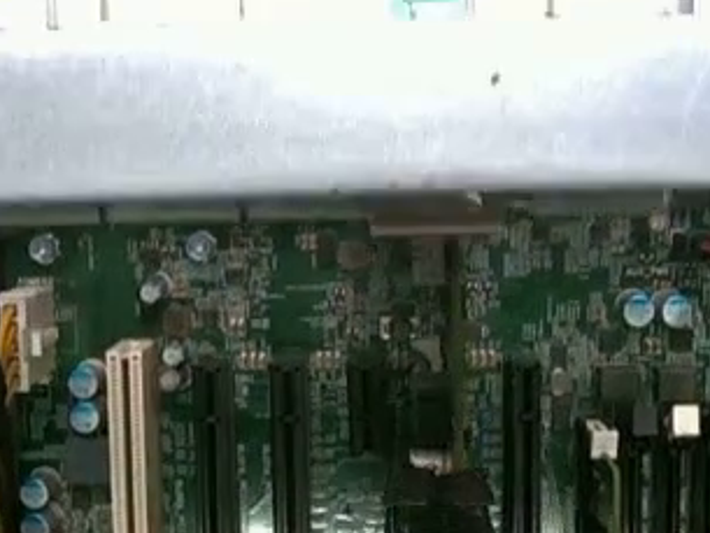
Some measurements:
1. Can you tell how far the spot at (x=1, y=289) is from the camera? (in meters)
Estimated at 0.252 m.
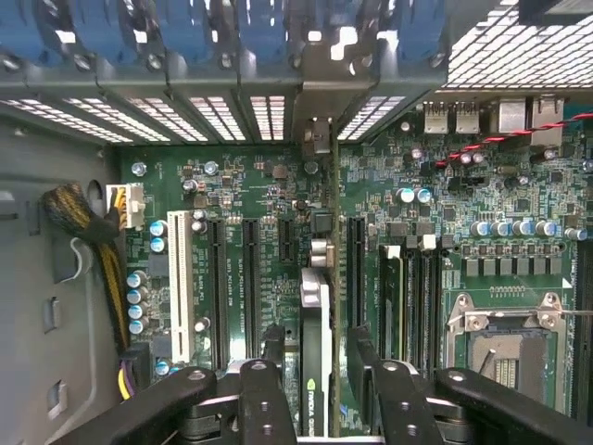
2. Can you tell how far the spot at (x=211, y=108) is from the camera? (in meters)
Estimated at 0.134 m.
